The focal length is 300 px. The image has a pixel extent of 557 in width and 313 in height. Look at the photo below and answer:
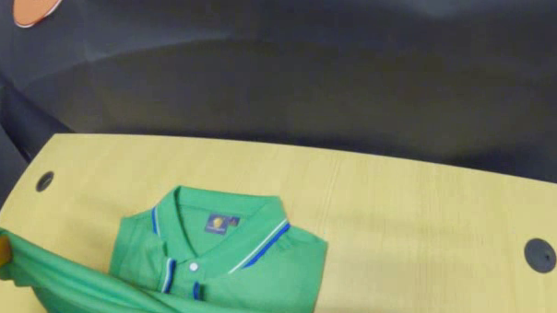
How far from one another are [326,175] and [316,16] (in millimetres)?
233

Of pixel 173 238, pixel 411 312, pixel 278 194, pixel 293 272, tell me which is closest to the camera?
pixel 411 312

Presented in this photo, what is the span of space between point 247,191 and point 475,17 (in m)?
0.36

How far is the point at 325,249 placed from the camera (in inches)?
12.08

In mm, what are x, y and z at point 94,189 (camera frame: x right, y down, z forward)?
(-316, 45, 433)

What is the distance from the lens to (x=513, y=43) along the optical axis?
22.1 centimetres

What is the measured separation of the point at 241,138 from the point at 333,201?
0.19m

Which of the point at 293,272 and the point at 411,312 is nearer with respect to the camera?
the point at 411,312

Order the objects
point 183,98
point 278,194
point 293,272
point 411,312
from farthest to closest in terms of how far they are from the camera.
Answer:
point 183,98, point 278,194, point 293,272, point 411,312

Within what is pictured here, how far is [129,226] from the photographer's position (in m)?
0.36

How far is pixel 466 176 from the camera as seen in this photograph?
0.36 meters

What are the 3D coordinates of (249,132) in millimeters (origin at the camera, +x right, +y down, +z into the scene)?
(-45, -43, 455)

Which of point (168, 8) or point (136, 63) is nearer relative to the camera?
point (168, 8)

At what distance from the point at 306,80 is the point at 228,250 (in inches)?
9.65

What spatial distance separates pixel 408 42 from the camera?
275mm

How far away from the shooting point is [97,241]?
34.9 centimetres

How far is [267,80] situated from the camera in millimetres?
370

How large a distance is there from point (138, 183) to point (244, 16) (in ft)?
1.00

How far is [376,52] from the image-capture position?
0.30 meters

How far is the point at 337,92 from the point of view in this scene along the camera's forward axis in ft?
1.17

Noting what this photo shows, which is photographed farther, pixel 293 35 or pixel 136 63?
pixel 136 63

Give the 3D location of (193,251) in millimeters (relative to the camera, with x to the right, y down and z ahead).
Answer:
(-104, 120, 321)

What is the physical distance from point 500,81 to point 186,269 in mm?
432
